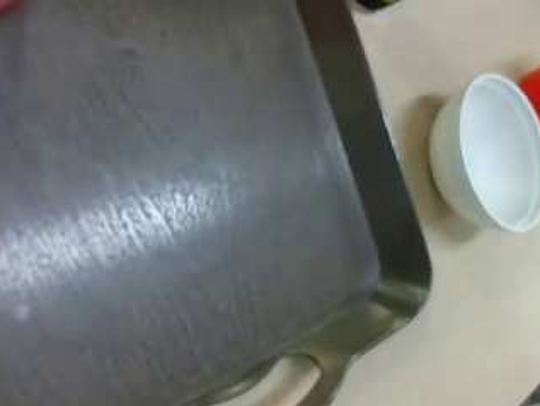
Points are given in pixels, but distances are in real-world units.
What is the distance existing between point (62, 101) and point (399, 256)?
223 mm

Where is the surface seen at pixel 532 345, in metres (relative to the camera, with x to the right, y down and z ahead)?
(0.221, 0.122, 0.482)

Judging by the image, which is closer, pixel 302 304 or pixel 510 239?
pixel 302 304

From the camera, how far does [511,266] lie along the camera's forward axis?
18.95 inches

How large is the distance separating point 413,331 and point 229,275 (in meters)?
0.151

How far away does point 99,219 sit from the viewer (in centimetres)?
28.7

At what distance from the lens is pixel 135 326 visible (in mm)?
292

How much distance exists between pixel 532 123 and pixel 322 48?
182 millimetres

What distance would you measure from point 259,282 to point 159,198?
0.074m

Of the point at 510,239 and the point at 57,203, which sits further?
the point at 510,239

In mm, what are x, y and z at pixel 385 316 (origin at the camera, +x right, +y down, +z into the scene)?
(70, 69, 369)

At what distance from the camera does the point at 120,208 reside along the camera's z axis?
29.4cm

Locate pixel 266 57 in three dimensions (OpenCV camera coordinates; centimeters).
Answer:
(-0.3, -8.5, 35.6)

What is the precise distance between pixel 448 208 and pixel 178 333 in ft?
0.765

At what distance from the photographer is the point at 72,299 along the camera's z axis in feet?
0.897

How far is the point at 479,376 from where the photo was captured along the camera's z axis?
440 millimetres

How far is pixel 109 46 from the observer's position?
300 millimetres

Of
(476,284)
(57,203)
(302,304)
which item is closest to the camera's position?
(57,203)

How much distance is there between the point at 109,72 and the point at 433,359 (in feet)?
0.949

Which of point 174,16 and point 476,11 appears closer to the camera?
point 174,16

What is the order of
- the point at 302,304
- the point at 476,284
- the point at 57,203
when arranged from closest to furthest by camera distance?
the point at 57,203 < the point at 302,304 < the point at 476,284

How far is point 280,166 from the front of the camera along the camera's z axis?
0.354 metres

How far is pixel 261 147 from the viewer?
34.8 cm
